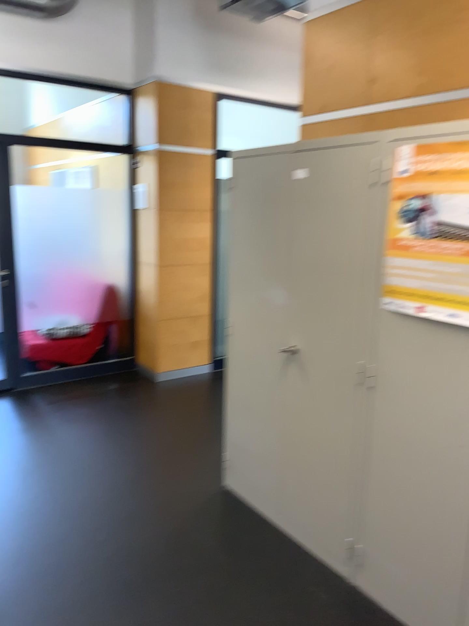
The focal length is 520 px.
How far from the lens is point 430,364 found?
1.83 m

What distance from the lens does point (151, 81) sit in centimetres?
441

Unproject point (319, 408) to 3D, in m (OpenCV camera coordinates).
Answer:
(0.38, 0.45, 2.29)

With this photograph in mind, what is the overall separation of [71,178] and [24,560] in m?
3.25

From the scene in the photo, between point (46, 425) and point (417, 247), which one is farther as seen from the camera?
point (46, 425)

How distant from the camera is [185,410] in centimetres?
419

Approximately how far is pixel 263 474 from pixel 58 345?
2.76 metres

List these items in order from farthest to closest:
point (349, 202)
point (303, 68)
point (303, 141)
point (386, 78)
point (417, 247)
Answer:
point (303, 68)
point (303, 141)
point (386, 78)
point (349, 202)
point (417, 247)

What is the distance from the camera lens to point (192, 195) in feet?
15.9

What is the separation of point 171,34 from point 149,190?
132 centimetres

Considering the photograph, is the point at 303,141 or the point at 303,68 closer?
the point at 303,141

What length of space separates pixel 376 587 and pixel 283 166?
6.01 feet

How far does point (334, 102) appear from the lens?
107 inches

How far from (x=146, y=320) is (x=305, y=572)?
290 centimetres

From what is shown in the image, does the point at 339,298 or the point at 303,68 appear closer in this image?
the point at 339,298

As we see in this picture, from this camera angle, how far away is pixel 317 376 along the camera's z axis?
2.29 metres

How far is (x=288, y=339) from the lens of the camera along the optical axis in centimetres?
242

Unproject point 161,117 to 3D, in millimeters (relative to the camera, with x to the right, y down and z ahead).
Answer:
(-630, -1641, 4520)

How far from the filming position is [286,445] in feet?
8.21

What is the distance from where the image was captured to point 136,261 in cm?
484

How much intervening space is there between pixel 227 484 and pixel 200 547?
501 millimetres

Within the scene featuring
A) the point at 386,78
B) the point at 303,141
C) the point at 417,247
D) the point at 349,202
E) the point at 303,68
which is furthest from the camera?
the point at 303,68

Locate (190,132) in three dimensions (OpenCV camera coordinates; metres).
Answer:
(-0.39, -1.57, 4.68)
